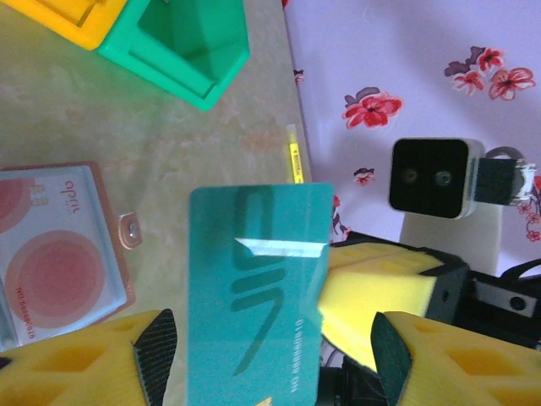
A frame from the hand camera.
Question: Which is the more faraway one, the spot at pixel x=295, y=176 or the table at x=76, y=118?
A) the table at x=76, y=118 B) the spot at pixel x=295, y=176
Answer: B

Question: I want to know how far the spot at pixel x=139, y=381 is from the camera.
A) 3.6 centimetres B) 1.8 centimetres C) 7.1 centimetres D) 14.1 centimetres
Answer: C

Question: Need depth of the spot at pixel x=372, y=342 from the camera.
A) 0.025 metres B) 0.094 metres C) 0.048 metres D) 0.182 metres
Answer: B

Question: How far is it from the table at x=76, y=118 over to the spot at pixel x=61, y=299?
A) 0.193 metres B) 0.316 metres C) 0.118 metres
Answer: C

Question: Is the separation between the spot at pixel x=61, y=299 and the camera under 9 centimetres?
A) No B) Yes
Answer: A

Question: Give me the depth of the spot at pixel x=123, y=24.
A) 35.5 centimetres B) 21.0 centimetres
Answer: B

